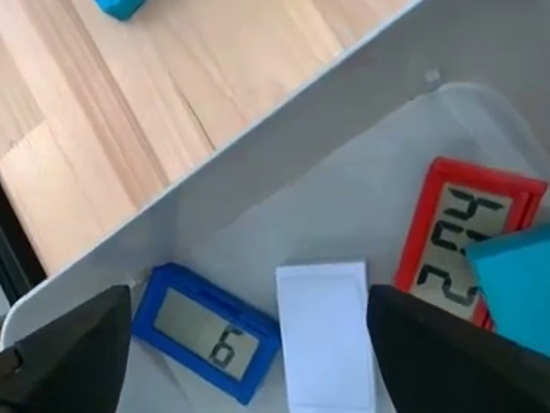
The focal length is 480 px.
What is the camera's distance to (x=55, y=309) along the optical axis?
6.65 inches

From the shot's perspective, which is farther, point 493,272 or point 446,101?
point 446,101

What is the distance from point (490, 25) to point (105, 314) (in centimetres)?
12.6

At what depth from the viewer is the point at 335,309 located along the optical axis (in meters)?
0.184

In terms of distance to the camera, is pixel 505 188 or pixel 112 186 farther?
pixel 112 186

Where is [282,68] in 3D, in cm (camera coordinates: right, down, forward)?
(0.2, -5.8, 20.6)

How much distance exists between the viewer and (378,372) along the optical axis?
0.196 metres

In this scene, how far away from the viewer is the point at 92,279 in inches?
6.60

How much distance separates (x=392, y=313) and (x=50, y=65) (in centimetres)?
22.1

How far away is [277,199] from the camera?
8.13 inches

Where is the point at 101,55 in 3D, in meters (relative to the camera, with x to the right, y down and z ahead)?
(-0.086, -0.075, 0.231)

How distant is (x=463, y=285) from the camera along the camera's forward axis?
178 millimetres

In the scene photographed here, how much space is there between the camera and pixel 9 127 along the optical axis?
0.820 feet

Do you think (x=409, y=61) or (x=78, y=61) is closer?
(x=409, y=61)

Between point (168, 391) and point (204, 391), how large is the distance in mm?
17

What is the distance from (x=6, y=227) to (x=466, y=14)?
0.785ft

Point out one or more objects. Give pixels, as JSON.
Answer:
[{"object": "white bin", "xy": [363, 124]}]

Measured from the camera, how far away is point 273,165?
176 mm
